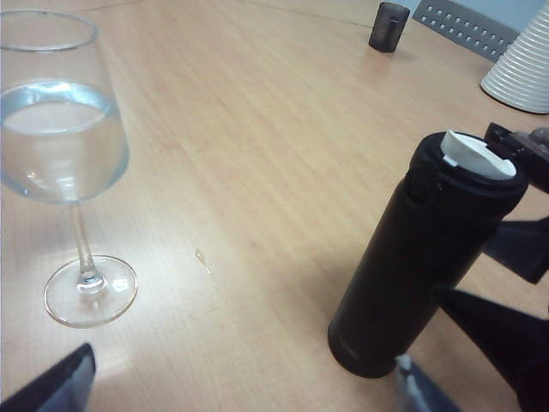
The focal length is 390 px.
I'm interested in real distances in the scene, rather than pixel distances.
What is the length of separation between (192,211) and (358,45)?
2.435 feet

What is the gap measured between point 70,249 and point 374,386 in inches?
11.66

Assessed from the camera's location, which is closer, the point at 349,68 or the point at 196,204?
the point at 196,204

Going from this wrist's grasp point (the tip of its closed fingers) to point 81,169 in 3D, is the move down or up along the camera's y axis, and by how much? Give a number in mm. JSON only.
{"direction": "up", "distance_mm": 59}

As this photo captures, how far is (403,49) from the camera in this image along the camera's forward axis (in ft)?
3.366

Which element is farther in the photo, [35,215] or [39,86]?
[35,215]

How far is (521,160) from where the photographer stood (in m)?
0.230

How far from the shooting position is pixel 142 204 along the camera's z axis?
1.397ft

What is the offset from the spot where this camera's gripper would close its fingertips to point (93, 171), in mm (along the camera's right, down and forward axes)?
(-98, -58, 129)

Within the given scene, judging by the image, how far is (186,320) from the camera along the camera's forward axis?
13.09 inches

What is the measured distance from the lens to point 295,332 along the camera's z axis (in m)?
0.343

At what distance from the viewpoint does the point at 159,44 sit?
0.752m

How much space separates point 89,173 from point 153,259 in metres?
0.166

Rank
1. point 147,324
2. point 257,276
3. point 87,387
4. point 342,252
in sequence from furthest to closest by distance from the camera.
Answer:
point 342,252 > point 257,276 > point 147,324 > point 87,387

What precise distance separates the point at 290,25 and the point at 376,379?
2.963 ft

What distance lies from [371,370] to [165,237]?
231mm

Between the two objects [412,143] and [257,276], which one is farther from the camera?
[412,143]

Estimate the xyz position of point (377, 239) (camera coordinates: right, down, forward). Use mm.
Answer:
(65, 22, 265)

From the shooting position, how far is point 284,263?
40.0cm

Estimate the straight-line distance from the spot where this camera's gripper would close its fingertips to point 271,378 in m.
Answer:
0.235

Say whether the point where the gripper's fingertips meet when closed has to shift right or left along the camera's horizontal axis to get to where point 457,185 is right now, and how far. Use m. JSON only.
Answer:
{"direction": "right", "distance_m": 0.101}

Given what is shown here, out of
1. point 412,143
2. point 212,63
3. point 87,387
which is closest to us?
point 87,387

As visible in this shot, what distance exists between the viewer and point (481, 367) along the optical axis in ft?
1.155

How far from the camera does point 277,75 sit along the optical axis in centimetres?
75.1

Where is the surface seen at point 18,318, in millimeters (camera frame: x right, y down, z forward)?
(-207, 88, 307)

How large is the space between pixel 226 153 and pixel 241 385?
0.312 metres

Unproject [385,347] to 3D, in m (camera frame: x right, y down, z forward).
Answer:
(0.078, 0.105, 0.294)
